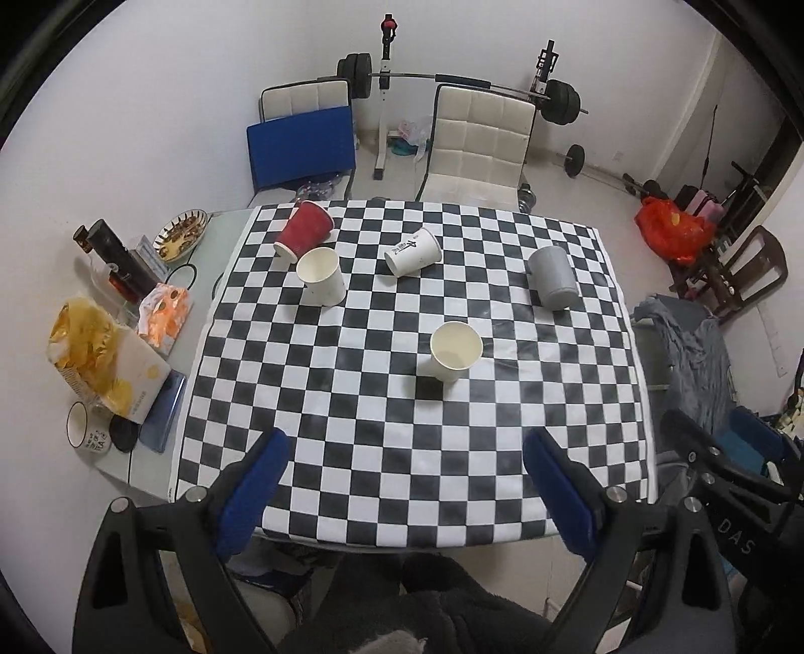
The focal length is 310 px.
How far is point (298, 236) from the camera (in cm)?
60.1
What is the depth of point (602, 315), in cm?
60.2
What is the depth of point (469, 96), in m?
1.093
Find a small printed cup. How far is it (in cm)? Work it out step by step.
Location: (420, 250)
Endpoints: (388, 266), (437, 241)
Size in the image = √((437 − 388)² + (266 − 241)²) = 55 px
Physical size ≈ 11.0 cm
Distance from the camera = focal length × physical size ÷ size in the image = 310 × 11.0 ÷ 55 = 62.0 cm
